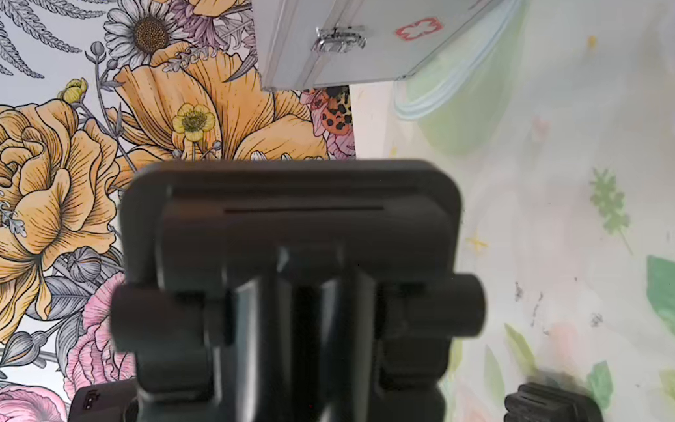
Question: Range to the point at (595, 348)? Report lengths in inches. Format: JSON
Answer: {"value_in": 11.1}

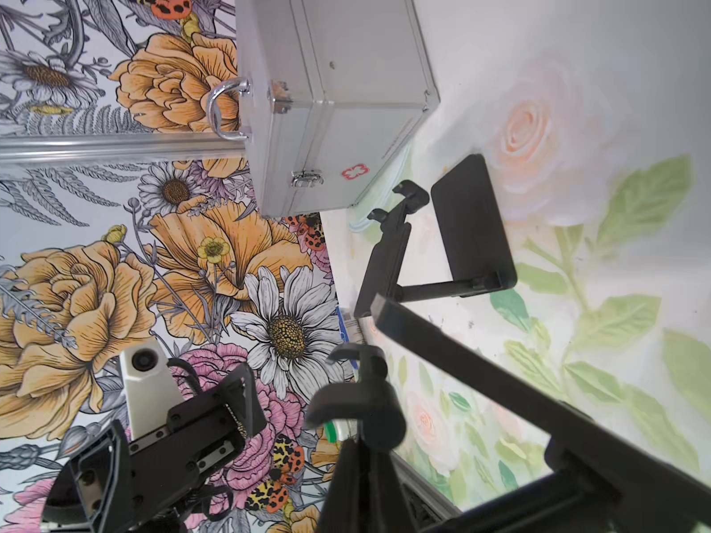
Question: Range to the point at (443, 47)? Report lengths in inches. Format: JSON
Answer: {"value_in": 11.1}

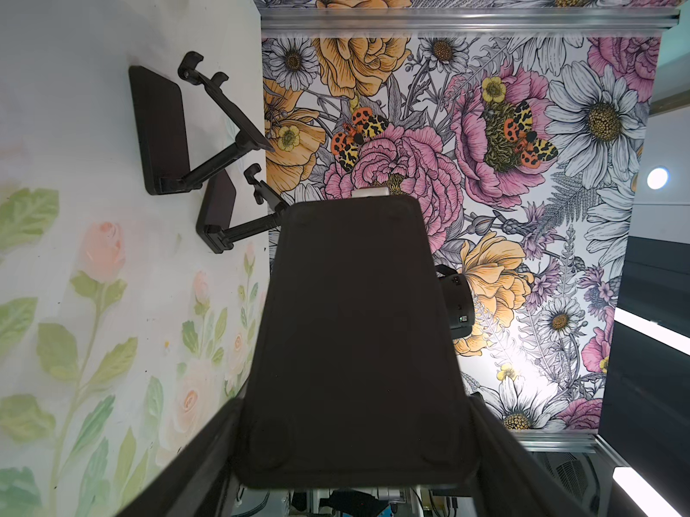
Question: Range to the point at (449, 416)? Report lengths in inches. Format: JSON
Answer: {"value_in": 3.6}

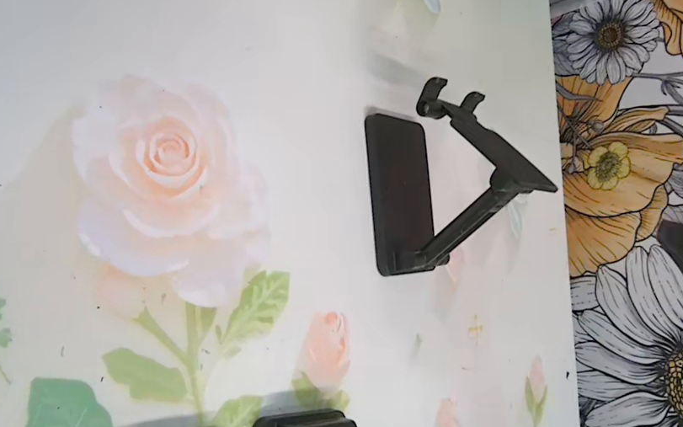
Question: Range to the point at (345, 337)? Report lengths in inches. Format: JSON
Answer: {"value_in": 15.3}

